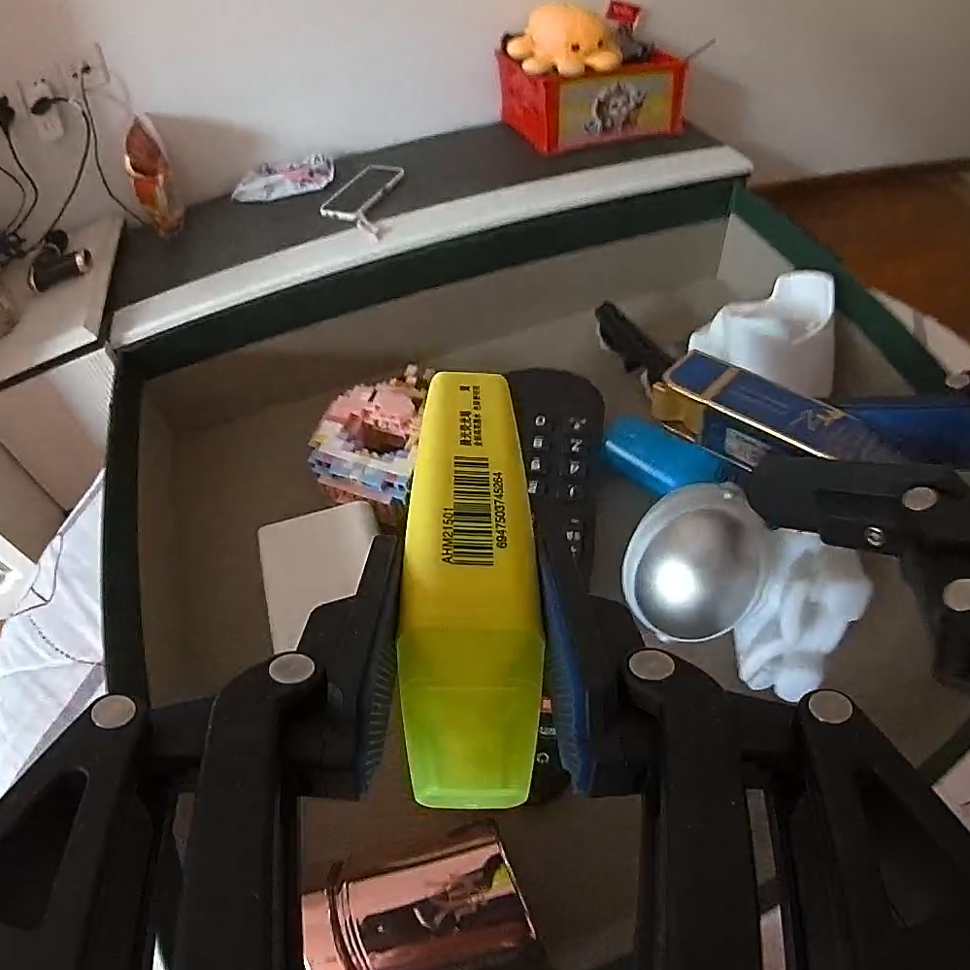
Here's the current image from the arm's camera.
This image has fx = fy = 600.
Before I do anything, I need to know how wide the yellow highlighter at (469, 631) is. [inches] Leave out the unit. 0.9
